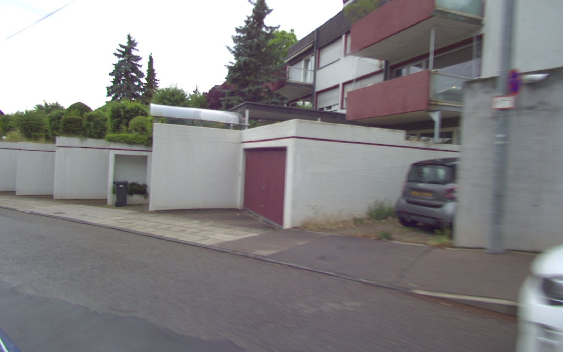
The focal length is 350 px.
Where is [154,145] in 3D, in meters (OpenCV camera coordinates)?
(-4.15, -0.96, 11.17)

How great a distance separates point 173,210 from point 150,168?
301 cm

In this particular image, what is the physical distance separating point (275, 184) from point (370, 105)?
17.1 ft

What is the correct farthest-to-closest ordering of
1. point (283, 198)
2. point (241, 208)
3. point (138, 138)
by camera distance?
point (138, 138) > point (241, 208) > point (283, 198)

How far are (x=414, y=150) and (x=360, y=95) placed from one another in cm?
432

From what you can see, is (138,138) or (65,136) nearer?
(138,138)

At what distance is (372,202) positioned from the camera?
358 inches

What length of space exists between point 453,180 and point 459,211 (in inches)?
23.1

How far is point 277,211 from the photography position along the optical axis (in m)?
9.66

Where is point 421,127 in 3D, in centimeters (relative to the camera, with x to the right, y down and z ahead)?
(518, -176, 1296)

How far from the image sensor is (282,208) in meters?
9.29

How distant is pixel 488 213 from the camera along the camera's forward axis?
229 inches

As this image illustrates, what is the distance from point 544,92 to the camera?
5354 mm

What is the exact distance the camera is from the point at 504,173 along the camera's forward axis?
535cm

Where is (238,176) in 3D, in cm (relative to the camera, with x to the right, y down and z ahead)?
(-155, 1, 1234)

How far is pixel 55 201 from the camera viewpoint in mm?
13394

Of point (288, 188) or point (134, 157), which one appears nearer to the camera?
point (288, 188)

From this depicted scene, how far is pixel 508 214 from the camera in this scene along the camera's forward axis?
537 centimetres

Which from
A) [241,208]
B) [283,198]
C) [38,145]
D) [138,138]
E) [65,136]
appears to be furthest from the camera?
[38,145]

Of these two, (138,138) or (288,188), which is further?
(138,138)

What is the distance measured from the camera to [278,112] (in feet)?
44.0

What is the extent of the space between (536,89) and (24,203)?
15.6 m

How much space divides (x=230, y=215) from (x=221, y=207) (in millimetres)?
1458
